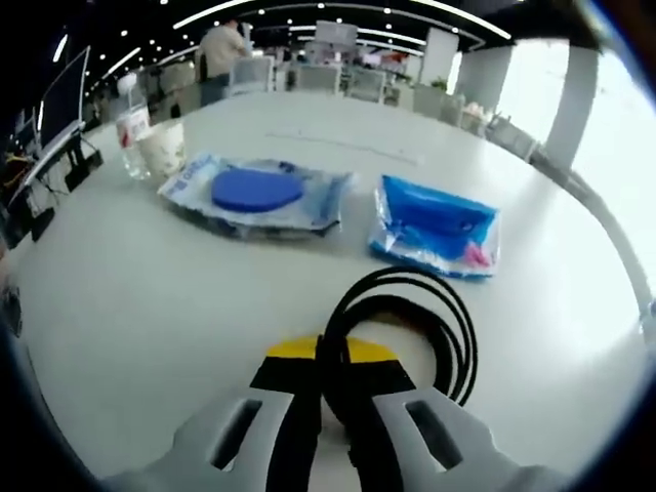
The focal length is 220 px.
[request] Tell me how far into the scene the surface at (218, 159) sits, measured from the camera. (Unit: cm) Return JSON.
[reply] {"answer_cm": 25.6}
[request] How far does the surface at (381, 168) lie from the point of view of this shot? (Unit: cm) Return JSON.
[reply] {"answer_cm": 30.2}
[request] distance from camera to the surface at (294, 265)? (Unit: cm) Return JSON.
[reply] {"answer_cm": 16.6}
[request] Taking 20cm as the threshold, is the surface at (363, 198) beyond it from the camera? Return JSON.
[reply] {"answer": true}
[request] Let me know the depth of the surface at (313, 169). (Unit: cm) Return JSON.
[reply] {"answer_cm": 25.4}
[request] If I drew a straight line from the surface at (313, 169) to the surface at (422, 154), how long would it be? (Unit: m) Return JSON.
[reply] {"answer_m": 0.252}
